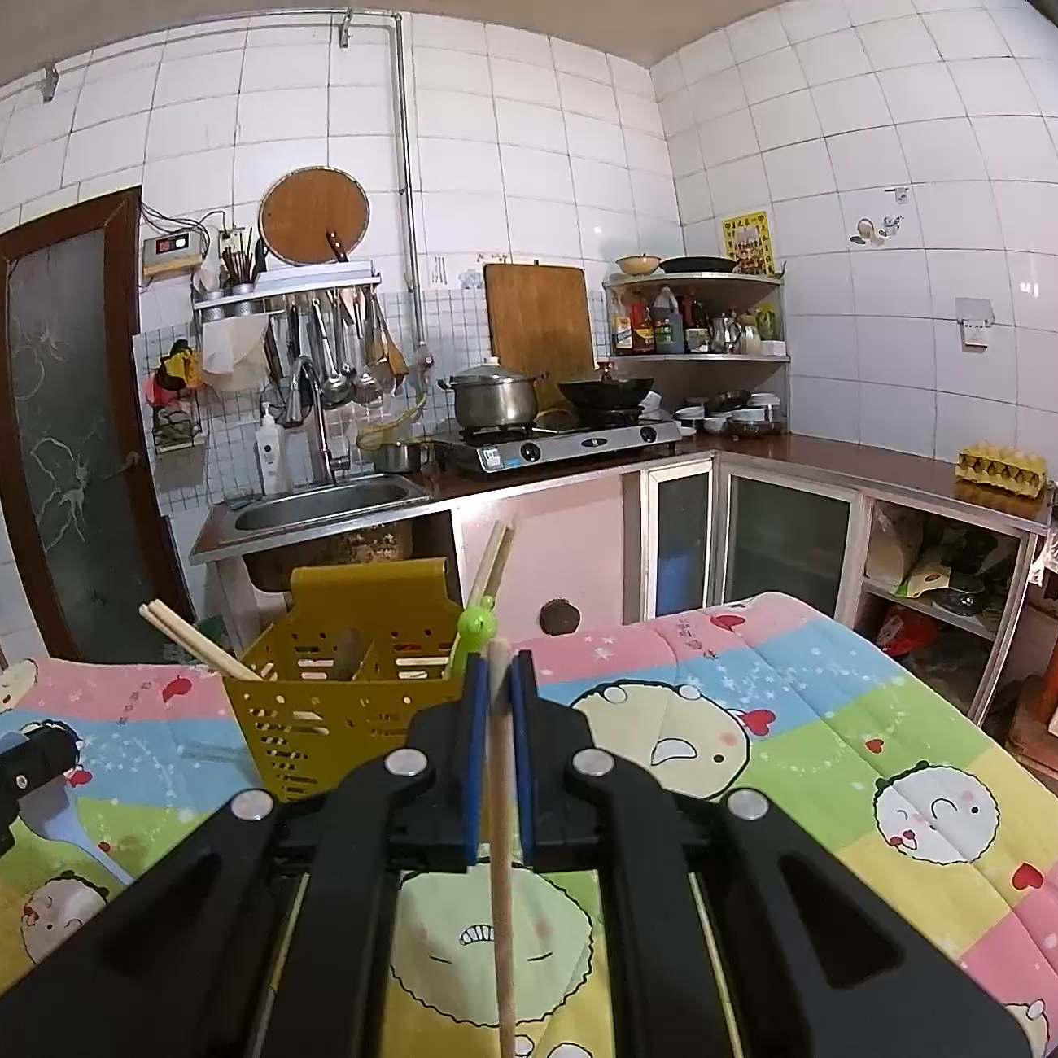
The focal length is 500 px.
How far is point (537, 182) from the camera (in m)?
1.632
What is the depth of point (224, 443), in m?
1.411
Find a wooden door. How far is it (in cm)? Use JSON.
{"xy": [72, 421], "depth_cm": 116.9}
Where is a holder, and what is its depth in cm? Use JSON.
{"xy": [331, 717], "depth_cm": 25.4}
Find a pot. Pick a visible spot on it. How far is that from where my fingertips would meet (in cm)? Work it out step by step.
Where the fingertips would meet: at (500, 672), depth ≈ 12.9 cm
Pot: at (494, 398), depth ≈ 135.6 cm
Forward = object depth − fingertip depth = 135.6 − 12.9 = 122.7 cm
Right of the fingertips ≈ -0.5 cm
Down from the fingertips ≈ -41.3 cm
Distance = √(forward² + right² + down²) = √(122.7² + (-0.5)² + (-41.3)²) = 129.5 cm
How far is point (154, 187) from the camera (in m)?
1.055
